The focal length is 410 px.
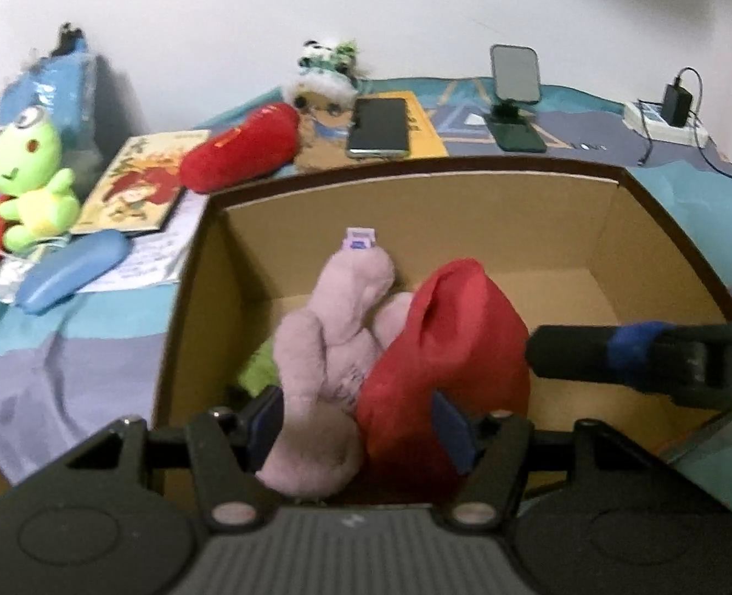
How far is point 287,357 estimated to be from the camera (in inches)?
8.18

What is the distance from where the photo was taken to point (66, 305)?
35.1 centimetres

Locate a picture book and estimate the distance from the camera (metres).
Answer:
[145,183], 0.452 metres

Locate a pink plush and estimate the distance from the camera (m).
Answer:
[321, 346], 0.218 m

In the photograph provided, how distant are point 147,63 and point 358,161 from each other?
1.327 feet

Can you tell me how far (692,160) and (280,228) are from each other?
0.645 m

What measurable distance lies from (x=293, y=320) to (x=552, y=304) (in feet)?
0.721

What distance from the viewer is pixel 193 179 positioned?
43.2 cm

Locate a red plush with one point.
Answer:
(239, 149)

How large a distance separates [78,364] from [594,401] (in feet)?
1.414

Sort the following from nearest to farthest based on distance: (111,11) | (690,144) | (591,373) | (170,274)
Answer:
(591,373) → (170,274) → (111,11) → (690,144)

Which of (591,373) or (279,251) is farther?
(279,251)

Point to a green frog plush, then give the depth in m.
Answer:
[33, 187], 0.376 m

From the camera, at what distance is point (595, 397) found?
258 mm

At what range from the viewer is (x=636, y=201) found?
0.256 m

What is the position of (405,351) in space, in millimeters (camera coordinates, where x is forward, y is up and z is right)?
(186, -25, 18)

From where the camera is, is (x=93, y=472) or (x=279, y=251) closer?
(x=93, y=472)

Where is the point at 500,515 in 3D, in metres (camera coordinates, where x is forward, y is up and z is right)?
(0.058, -0.036, 0.022)

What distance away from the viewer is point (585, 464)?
0.071 metres

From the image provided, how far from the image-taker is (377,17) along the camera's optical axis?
0.489m

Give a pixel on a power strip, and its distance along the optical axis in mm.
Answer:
[675,133], 496 mm

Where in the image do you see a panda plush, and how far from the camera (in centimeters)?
[327,73], 49.4 centimeters

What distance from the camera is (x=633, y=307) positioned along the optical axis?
0.281 metres
